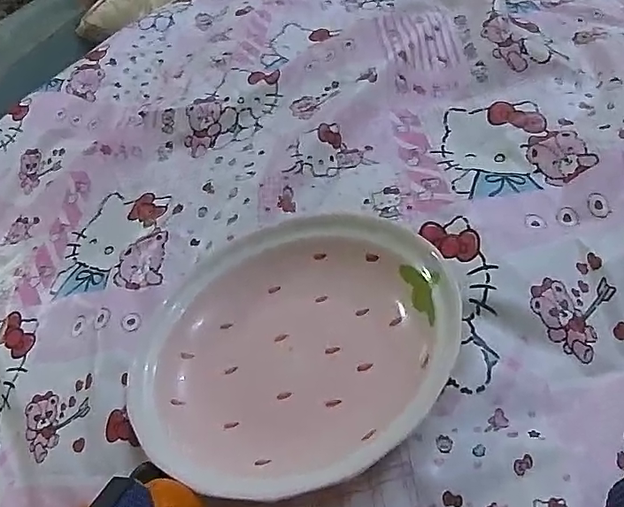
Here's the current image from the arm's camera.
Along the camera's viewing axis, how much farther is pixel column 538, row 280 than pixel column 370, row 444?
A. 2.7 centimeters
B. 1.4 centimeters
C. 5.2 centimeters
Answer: C
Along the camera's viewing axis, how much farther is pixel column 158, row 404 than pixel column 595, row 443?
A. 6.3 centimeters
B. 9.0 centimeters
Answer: B
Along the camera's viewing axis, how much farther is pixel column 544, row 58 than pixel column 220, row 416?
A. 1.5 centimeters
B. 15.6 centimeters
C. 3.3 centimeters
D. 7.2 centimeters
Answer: B
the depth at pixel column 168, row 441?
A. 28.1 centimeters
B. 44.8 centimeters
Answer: A
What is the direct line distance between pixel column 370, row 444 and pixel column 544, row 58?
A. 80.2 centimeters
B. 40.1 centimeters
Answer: B
